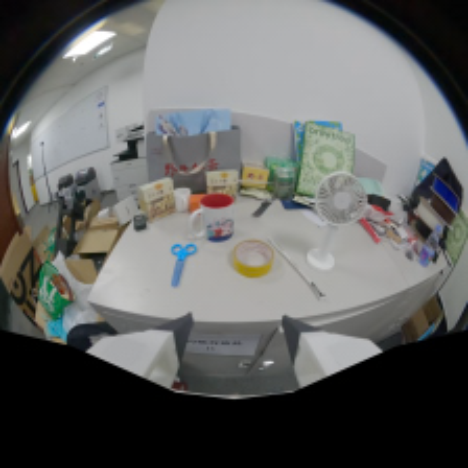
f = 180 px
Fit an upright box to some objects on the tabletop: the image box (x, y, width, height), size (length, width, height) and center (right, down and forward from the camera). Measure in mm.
yellow tape roll: [234, 240, 40, 38], [92, 83, 32], [43, 50, 383] mm

